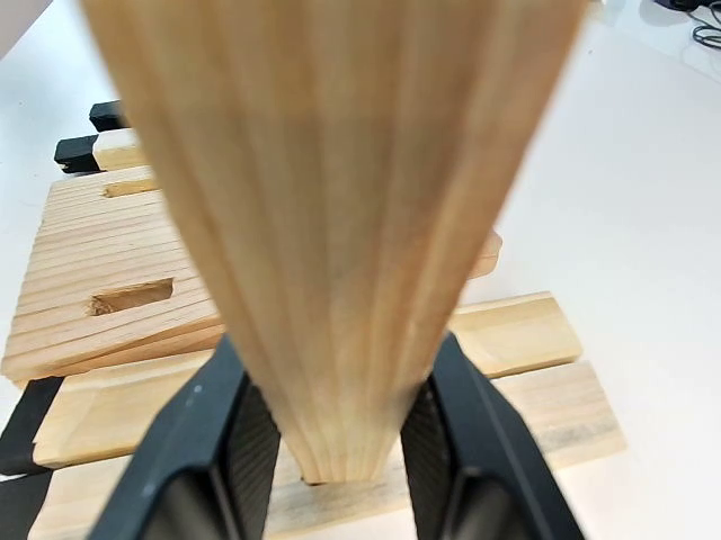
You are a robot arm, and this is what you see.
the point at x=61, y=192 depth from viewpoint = 19.6cm
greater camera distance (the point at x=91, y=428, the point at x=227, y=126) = the point at x=91, y=428
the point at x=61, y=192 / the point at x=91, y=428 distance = 15.0cm
